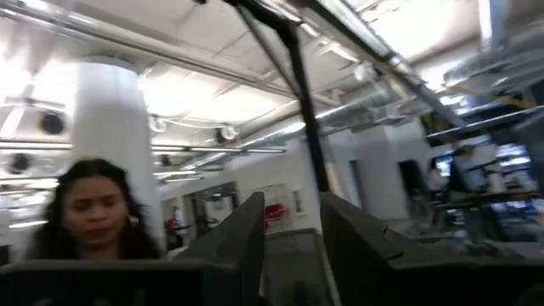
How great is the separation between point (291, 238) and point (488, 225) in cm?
280.3

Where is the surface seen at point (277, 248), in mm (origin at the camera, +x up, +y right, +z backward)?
(-706, 61, -2074)

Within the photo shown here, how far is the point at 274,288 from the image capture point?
1.990m

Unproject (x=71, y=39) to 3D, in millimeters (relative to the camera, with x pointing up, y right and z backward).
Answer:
(1000, -1709, -2357)

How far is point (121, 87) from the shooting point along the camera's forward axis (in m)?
2.711

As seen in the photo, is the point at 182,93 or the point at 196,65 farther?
the point at 182,93

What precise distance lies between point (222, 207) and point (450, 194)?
13.291ft

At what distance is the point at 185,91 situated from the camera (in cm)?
376.8

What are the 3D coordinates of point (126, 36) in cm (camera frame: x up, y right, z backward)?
(101.2, -122.6, -233.9)

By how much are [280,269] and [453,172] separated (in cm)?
265.3

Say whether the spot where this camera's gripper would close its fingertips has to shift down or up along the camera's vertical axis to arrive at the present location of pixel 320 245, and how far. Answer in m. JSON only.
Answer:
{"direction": "down", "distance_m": 0.632}

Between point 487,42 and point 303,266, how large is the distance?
137.13 inches

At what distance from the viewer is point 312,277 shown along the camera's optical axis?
6.344 ft

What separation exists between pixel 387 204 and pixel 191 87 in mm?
4182

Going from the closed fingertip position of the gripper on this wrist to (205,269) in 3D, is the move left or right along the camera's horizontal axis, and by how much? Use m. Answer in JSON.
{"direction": "left", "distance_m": 0.019}

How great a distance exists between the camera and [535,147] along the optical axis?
1002 millimetres

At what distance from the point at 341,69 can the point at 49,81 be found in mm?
3528

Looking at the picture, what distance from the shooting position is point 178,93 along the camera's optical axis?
3.767 m

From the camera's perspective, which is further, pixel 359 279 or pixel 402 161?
pixel 402 161

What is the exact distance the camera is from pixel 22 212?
13.548ft

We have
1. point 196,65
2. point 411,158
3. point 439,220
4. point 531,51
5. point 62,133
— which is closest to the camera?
point 196,65

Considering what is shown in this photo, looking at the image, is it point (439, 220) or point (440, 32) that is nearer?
point (440, 32)

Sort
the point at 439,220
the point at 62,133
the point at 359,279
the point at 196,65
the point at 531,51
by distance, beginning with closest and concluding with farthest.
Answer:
the point at 359,279
the point at 196,65
the point at 62,133
the point at 531,51
the point at 439,220

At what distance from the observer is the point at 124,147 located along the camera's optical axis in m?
2.602

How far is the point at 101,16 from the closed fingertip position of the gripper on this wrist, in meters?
2.851

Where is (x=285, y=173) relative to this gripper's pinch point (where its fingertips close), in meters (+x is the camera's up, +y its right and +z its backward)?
(-0.373, 0.317, -5.646)

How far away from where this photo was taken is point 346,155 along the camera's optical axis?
225.64 inches
